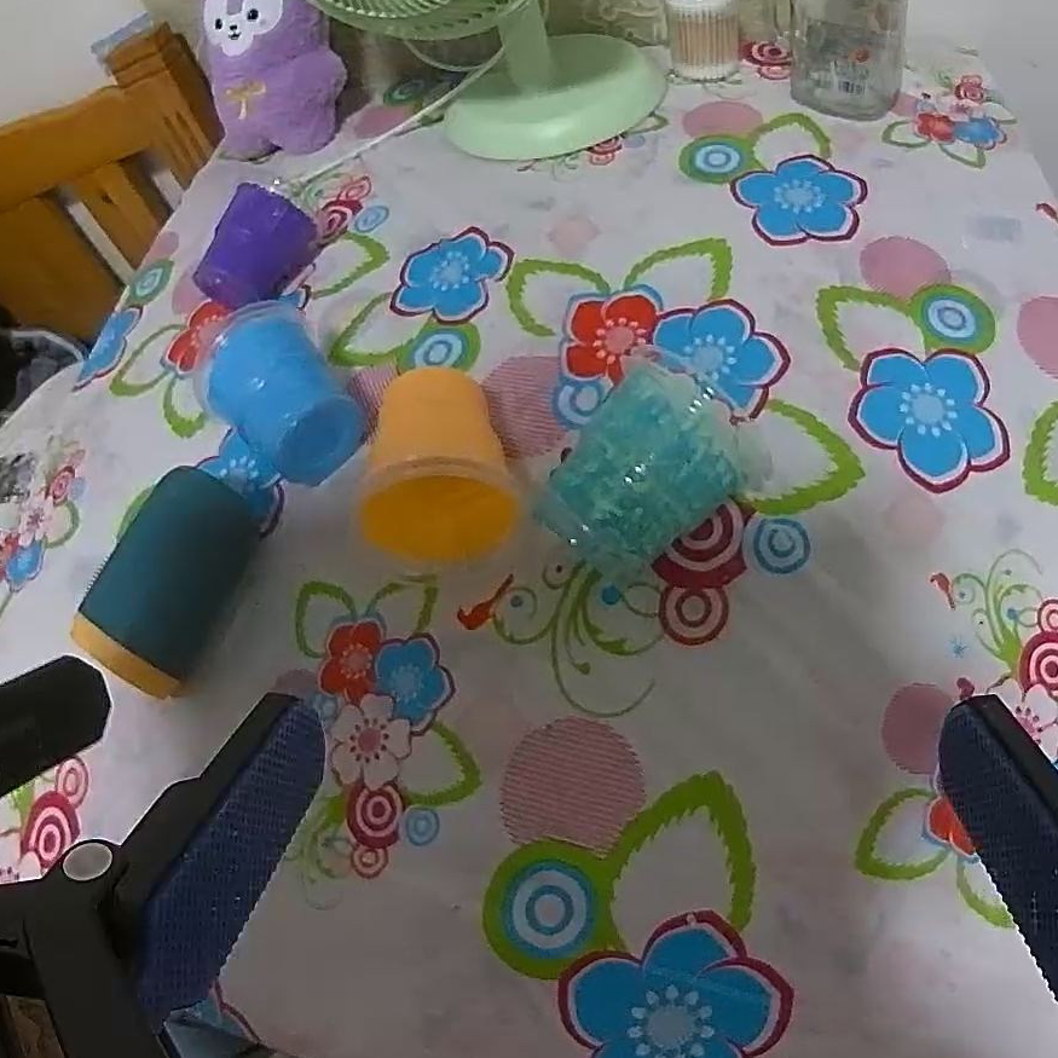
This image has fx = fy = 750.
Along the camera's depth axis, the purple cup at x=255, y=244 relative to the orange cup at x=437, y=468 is farther.
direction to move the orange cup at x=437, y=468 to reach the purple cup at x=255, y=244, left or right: left
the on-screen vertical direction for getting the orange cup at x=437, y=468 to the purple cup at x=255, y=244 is up
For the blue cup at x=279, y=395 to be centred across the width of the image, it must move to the right.
